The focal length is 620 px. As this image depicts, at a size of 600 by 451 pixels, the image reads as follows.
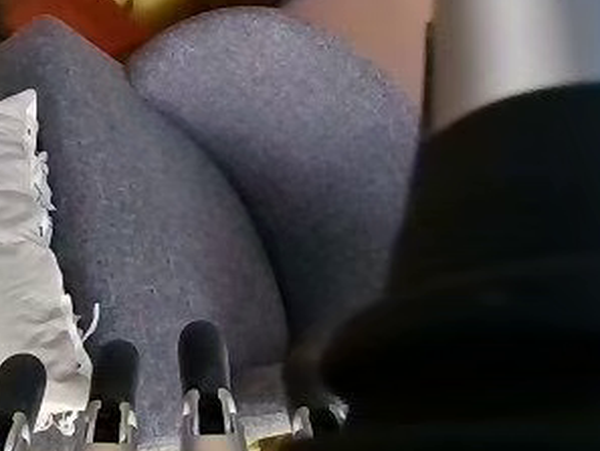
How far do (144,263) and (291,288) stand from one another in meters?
0.51

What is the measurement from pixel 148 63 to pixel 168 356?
0.52 meters

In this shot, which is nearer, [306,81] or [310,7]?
[306,81]

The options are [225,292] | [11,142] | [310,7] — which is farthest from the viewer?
[310,7]

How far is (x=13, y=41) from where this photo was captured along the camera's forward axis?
2.789ft

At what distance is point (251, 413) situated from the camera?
2.604 ft

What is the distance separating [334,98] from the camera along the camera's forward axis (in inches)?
48.32

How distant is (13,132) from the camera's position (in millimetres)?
696

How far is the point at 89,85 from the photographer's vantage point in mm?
851

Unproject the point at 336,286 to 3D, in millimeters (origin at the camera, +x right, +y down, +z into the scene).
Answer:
(63, 113, 1209)

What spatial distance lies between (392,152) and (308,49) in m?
0.28

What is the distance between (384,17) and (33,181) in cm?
114.4

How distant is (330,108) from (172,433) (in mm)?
742

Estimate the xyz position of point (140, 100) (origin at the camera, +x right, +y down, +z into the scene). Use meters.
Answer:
(-0.264, -0.212, 1.005)

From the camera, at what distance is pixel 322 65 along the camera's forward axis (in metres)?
1.18

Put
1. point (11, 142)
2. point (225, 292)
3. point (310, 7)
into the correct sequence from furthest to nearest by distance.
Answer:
point (310, 7), point (225, 292), point (11, 142)

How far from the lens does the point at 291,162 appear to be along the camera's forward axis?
125.7 centimetres

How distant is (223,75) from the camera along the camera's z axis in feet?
3.56

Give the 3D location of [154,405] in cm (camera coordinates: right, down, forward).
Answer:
(-16.0, 20.0, 67.6)

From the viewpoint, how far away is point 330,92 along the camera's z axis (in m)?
1.22

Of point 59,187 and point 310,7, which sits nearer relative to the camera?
point 59,187

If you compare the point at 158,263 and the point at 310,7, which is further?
the point at 310,7

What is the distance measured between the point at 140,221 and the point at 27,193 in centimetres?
16.7
